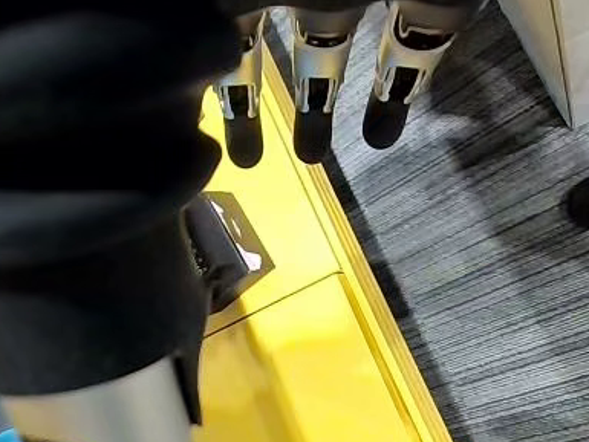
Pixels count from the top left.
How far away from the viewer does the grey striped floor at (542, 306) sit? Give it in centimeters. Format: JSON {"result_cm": 57.4}
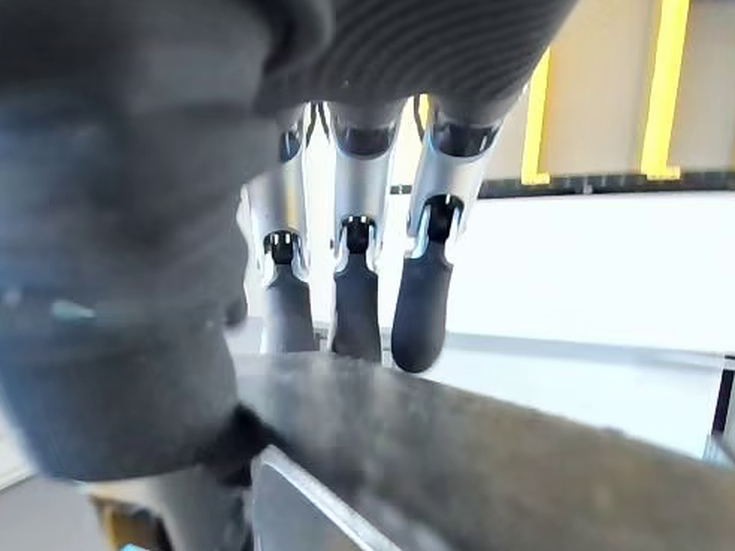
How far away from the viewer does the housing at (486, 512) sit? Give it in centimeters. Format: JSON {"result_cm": 5.7}
